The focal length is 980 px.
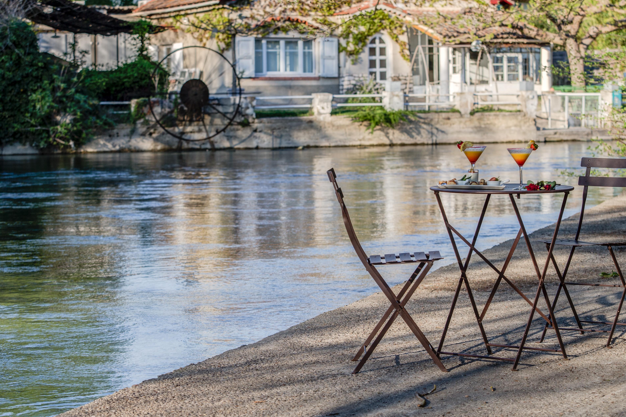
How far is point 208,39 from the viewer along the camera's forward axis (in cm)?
3375

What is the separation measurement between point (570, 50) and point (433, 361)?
22.4 m

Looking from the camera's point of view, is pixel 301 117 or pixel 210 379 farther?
pixel 301 117

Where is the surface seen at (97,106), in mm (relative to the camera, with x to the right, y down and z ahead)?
(-6288, -2985, 28386)

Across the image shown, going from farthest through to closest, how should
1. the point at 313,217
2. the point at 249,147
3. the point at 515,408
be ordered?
the point at 249,147 → the point at 313,217 → the point at 515,408

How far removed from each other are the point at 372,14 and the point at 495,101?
1993 centimetres

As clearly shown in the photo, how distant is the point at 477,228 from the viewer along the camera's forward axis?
18.7ft

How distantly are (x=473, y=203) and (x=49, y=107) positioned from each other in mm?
16011

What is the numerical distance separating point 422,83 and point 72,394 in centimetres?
3454

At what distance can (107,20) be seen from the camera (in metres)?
30.0

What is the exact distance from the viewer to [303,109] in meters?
32.5

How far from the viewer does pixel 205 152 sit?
28.0 metres

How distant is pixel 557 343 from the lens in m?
5.93

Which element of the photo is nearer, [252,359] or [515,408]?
[515,408]

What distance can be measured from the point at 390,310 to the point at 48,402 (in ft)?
6.36

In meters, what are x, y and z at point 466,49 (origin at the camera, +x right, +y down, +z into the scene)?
(6.34, -6.57, 40.28)

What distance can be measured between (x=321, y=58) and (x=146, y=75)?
698 centimetres

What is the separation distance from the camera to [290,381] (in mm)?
5224

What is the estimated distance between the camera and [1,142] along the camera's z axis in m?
27.7

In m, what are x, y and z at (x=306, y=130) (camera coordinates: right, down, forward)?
(-0.20, -2.39, 29.82)

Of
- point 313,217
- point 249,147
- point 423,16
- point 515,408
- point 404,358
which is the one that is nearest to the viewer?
point 515,408

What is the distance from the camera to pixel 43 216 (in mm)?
14059

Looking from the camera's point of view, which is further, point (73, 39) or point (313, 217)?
point (73, 39)
